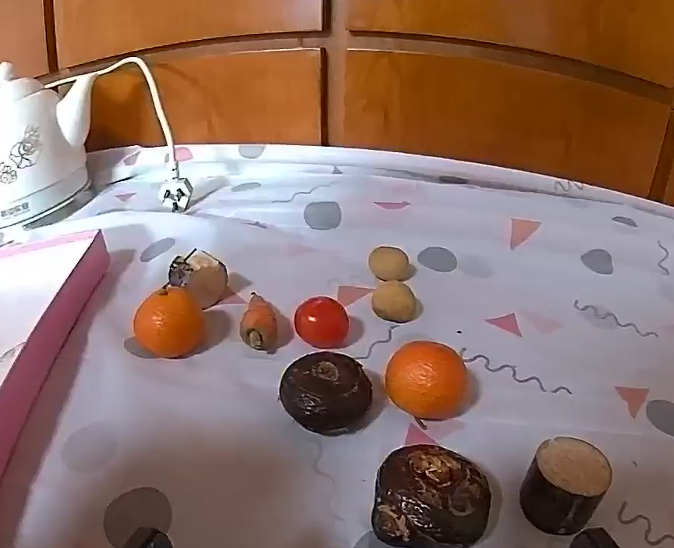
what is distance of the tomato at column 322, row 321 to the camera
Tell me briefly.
From the viewpoint of this photo, the tomato at column 322, row 321 is 26.5cm away.
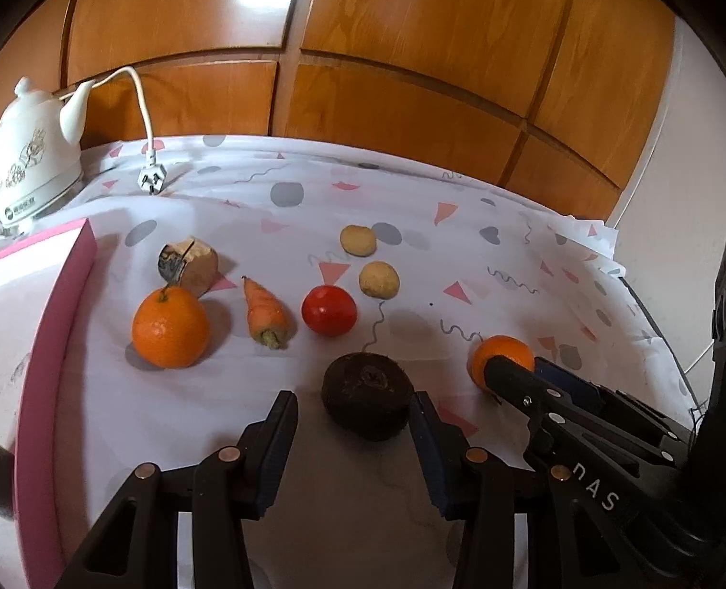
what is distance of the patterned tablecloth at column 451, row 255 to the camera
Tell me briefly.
From the viewpoint of this photo, the patterned tablecloth at column 451, row 255 is 28.1cm away.
